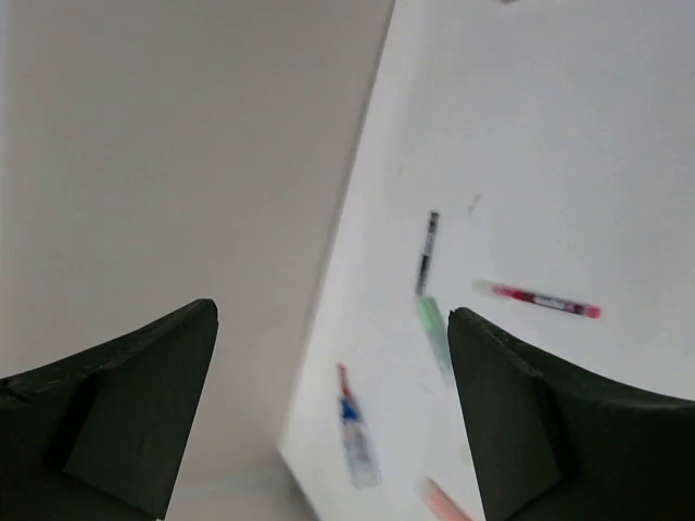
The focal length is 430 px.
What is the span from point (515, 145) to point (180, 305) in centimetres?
53.7

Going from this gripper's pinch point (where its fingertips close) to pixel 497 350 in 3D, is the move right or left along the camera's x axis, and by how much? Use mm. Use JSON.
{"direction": "right", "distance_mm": 41}

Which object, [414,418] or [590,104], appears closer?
[590,104]

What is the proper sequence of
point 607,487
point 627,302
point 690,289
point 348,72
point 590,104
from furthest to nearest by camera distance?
point 348,72 → point 590,104 → point 627,302 → point 690,289 → point 607,487

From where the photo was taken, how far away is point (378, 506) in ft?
1.825

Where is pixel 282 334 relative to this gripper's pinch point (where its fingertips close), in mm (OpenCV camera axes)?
(-115, 116, 652)

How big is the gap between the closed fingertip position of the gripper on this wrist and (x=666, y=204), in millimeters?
334

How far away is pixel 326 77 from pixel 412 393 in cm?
51.2

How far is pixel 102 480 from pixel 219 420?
0.769m

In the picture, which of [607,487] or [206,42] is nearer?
[607,487]

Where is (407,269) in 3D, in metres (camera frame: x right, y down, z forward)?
(0.082, 0.007, 0.580)

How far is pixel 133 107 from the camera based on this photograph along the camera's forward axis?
56.6 centimetres

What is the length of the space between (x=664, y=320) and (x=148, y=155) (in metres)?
0.620

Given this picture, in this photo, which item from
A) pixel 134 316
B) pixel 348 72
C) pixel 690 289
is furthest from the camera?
pixel 348 72

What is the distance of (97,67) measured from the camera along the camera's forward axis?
53.1 centimetres

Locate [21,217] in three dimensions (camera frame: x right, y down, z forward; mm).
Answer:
(-414, -59, 535)

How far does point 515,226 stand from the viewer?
0.454 m

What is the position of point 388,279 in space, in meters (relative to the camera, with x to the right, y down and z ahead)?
(0.058, 0.022, 0.609)

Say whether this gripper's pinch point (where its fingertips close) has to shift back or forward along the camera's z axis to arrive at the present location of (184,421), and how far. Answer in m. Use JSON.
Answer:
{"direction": "back", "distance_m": 0.026}

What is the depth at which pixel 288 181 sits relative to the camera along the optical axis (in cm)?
72.0

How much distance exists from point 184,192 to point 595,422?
25.62 inches

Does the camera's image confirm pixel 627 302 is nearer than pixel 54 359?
Yes

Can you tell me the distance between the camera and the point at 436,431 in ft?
1.636

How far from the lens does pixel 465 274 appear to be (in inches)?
19.68

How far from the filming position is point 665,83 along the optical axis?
35.7 centimetres

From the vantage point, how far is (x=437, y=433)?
0.497 metres

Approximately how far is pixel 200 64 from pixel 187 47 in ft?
0.086
